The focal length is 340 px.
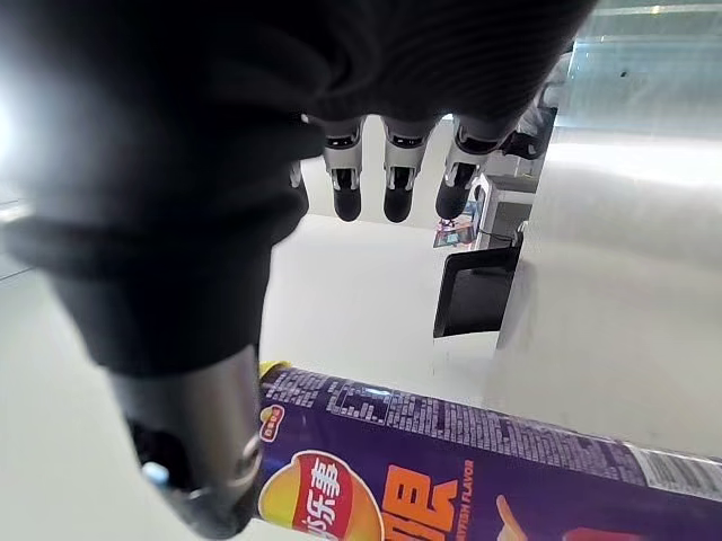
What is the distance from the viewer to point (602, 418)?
256 mm

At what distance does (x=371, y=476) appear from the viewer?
11.5 centimetres

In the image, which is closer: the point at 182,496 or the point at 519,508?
the point at 182,496

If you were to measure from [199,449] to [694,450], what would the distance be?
0.767ft

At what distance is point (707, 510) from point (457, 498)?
0.079 metres

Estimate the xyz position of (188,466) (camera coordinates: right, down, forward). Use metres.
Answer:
(-0.030, 0.034, 0.062)

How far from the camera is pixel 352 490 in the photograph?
4.52 inches

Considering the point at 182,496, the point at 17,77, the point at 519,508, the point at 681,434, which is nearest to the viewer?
the point at 17,77

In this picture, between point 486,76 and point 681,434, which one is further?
point 681,434

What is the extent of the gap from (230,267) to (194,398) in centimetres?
2.5

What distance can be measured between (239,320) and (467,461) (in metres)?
0.095

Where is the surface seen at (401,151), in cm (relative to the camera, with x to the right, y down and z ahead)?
(2.3, -6.1, 16.1)

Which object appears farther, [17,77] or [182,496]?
[182,496]

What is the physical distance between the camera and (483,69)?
0.066 meters

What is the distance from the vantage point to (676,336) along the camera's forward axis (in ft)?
0.635

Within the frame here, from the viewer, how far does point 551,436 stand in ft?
0.405

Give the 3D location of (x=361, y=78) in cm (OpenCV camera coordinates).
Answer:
(0.2, -3.9, 6.6)

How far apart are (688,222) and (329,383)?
22.3 centimetres

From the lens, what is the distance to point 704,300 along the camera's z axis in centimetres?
17.6

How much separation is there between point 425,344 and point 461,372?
0.135 metres

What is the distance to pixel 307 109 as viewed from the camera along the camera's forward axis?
6.6cm

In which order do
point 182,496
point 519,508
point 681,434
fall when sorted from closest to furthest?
point 182,496
point 519,508
point 681,434

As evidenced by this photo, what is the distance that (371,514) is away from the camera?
11.3cm
